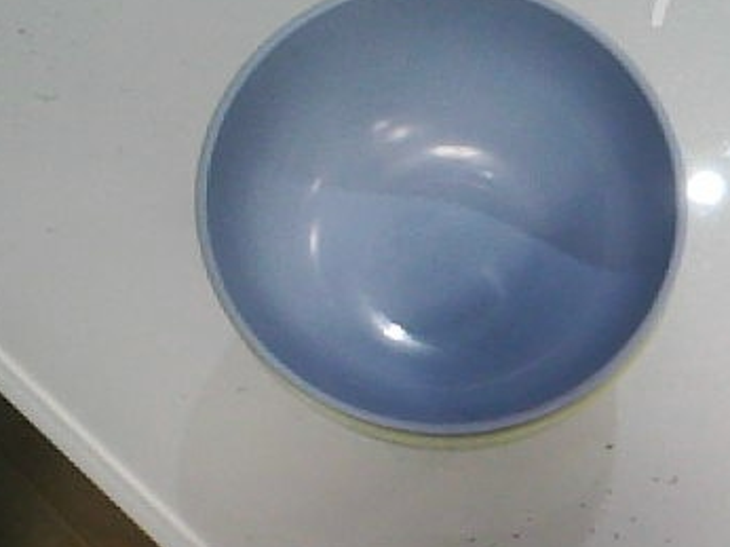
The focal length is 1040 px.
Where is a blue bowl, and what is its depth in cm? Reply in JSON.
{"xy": [439, 208], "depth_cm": 34.2}
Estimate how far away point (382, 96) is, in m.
0.322
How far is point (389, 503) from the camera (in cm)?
33.2
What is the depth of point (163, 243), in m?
0.360
